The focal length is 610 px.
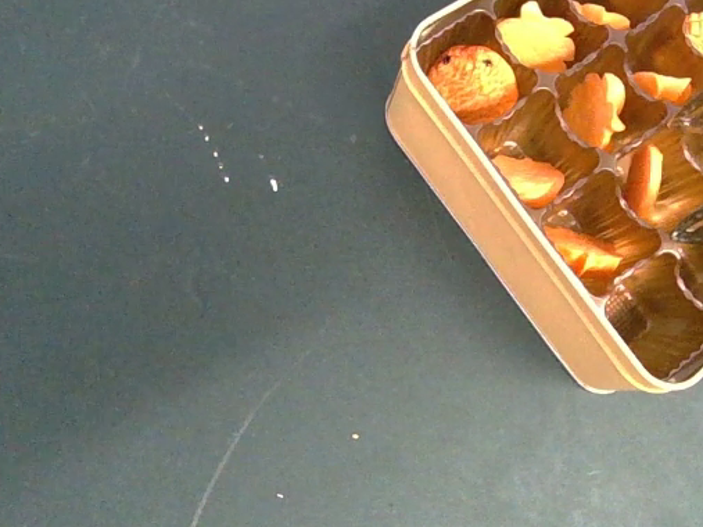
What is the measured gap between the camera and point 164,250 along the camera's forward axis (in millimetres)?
267

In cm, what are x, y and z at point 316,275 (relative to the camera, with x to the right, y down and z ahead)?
(-1.4, 0.5, 27.1)

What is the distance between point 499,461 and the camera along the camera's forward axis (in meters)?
0.261

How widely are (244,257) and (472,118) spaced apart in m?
0.118

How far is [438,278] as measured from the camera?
27.6 centimetres

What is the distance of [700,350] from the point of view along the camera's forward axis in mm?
229

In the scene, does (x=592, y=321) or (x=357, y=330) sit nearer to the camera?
(x=592, y=321)

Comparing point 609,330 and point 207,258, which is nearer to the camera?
point 609,330

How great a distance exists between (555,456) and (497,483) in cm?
3.0

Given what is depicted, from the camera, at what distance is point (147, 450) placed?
0.250 m

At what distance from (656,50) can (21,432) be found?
0.320m

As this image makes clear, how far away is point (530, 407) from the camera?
26.8 cm

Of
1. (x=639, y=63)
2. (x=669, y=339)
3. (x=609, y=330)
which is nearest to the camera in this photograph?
(x=609, y=330)

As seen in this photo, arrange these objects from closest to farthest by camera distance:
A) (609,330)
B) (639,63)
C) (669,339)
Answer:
(609,330) < (669,339) < (639,63)

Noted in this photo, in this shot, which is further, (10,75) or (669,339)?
(10,75)

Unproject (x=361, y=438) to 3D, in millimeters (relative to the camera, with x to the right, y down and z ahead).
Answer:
(5, 75, 258)

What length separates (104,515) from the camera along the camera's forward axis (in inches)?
9.59

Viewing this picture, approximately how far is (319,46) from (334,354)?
147 millimetres

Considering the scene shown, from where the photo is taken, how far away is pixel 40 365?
25.3 centimetres

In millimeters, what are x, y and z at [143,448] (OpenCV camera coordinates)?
(-81, 73, 250)

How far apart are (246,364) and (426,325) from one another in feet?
0.260

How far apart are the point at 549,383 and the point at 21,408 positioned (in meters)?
0.219

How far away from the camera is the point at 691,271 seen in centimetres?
27.7
